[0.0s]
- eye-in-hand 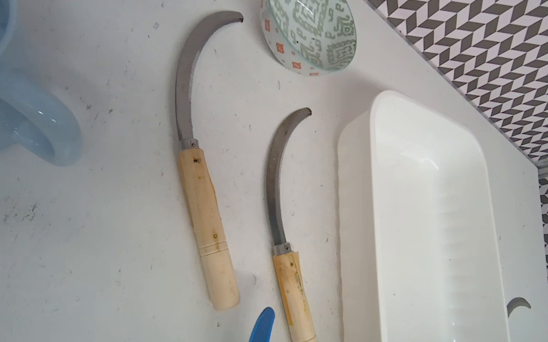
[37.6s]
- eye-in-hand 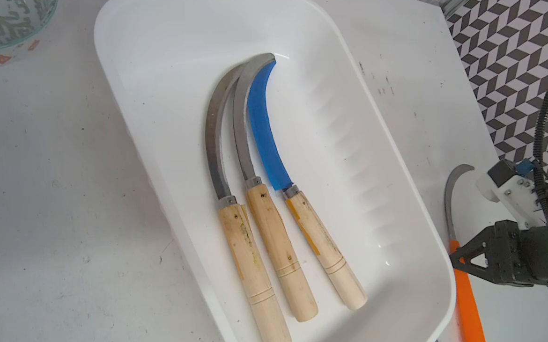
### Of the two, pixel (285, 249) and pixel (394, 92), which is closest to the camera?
pixel (285, 249)

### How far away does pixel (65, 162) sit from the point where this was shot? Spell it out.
twenty-five centimetres

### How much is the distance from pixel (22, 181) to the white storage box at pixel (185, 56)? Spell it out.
eighteen centimetres

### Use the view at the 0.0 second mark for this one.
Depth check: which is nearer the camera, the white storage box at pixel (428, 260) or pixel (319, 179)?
pixel (319, 179)

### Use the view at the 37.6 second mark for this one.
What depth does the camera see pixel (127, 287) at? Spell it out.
twenty-four centimetres

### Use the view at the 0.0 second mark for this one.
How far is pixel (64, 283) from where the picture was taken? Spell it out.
twenty-one centimetres

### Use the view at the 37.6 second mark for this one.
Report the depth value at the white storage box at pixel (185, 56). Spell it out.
thirty-four centimetres

